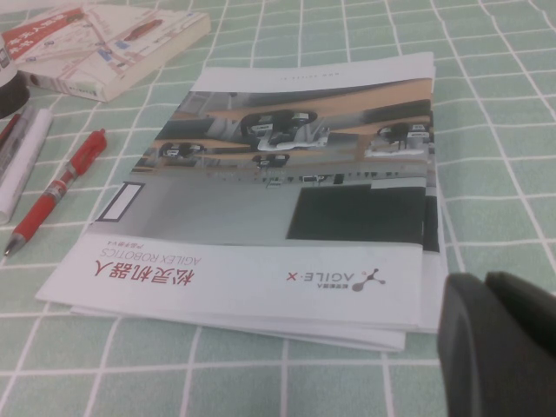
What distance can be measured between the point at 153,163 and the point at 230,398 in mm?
200

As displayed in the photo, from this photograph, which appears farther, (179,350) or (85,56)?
(85,56)

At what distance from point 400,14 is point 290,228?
35.2 centimetres

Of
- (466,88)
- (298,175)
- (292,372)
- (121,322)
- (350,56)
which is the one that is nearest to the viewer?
(292,372)

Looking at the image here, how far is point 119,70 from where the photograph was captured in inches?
20.23

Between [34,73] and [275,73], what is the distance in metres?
0.252

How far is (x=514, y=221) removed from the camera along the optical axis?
1.017 feet

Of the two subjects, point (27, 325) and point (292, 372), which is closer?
point (292, 372)

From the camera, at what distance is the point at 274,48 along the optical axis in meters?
0.545

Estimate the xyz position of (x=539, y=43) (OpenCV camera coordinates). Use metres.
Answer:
(0.239, -0.153, 0.470)

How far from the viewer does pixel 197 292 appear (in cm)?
28.9

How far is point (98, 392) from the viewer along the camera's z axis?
10.20 inches

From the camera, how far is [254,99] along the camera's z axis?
45.0cm

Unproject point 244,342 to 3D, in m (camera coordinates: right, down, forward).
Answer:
(-0.014, 0.067, 0.272)

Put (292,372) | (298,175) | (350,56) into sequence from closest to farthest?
(292,372) < (298,175) < (350,56)

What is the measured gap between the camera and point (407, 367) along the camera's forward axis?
24.6 centimetres

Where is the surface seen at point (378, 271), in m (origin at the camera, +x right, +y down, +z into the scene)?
(0.056, 0.030, 0.274)

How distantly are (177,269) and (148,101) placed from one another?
0.244 meters

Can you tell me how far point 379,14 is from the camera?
56.7cm

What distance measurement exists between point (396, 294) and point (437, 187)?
0.105 meters

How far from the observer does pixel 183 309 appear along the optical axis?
0.281 meters

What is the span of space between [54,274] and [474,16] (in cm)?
45.9
